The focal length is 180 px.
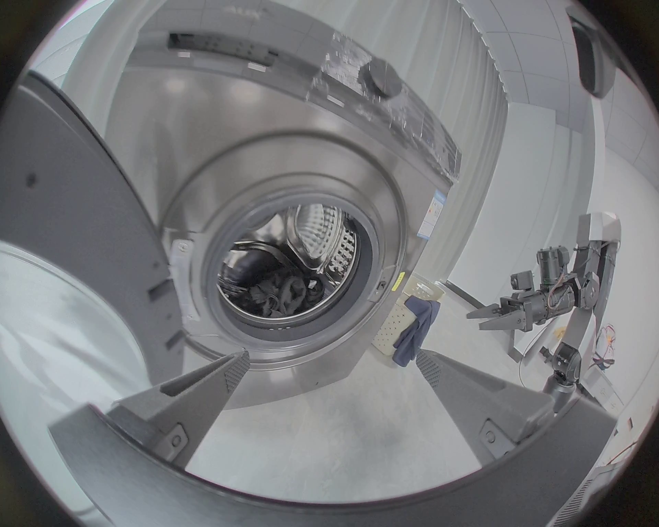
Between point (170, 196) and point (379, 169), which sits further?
point (379, 169)

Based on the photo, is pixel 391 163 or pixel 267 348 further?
pixel 267 348

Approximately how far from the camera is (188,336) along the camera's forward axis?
0.238 m

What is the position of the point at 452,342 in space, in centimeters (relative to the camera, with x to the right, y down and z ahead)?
(91.2, 58.3, 108.1)

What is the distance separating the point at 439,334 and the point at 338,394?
3.184ft

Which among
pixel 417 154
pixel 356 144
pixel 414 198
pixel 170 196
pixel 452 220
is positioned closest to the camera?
pixel 170 196

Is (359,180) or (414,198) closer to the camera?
(359,180)

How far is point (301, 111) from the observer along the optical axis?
16.0 cm

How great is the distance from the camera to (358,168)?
9.33 inches

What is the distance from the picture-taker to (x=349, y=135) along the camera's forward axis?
19.9 cm

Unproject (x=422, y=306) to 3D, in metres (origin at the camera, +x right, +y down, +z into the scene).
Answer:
(0.375, 0.177, 0.659)

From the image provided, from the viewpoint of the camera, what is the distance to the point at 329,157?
212 millimetres

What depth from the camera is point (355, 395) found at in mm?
583

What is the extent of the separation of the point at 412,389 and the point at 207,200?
0.956 meters

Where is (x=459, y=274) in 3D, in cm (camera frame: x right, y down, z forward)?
(178.2, 15.3, 210.0)

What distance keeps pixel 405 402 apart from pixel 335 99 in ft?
3.077

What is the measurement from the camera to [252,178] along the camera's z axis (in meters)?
0.185

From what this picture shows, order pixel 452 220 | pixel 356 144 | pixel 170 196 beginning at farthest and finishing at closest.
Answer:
pixel 452 220
pixel 356 144
pixel 170 196

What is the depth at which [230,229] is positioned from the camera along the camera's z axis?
0.647 ft

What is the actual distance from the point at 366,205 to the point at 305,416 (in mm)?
634

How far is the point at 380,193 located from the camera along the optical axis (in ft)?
0.914

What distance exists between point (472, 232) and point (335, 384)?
242.4 centimetres

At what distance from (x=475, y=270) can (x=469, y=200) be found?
3.132 feet
